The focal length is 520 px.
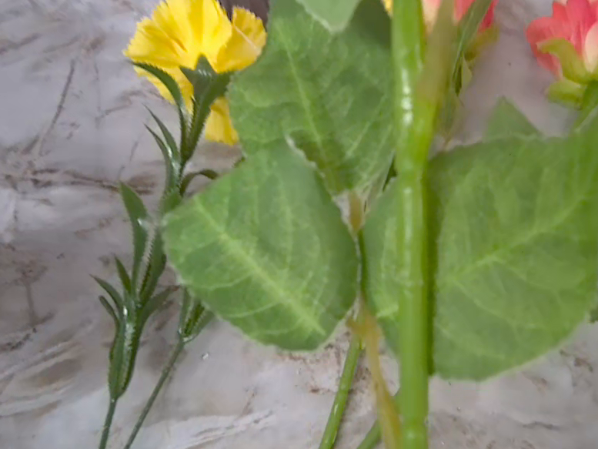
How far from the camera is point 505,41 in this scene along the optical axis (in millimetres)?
291

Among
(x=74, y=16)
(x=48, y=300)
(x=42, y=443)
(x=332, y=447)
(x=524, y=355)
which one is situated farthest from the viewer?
(x=74, y=16)

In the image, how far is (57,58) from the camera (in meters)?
0.387

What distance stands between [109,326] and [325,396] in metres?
0.116

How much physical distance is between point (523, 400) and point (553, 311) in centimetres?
15.1

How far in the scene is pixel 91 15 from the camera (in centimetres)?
40.1

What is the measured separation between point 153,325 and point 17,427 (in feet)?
0.232

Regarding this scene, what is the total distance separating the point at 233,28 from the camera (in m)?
0.276

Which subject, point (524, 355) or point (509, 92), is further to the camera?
point (509, 92)

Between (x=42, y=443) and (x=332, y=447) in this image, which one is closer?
(x=332, y=447)

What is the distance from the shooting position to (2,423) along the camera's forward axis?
0.886 ft

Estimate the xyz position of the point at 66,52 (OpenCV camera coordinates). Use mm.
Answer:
(-144, -103, 389)

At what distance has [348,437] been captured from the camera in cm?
21.6

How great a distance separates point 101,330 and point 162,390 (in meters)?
0.047

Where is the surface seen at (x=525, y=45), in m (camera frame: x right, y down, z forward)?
(0.132, -0.097, 0.286)

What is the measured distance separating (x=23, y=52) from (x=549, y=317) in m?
0.408

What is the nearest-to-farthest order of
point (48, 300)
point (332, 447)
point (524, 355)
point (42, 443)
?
point (524, 355) < point (332, 447) < point (42, 443) < point (48, 300)

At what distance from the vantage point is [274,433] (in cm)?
22.7

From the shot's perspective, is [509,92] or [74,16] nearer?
[509,92]

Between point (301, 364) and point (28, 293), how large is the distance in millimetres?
153

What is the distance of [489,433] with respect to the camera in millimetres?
198

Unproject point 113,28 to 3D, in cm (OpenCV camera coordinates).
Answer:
(-11.6, -11.9, 38.8)

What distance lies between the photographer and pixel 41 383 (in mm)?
274
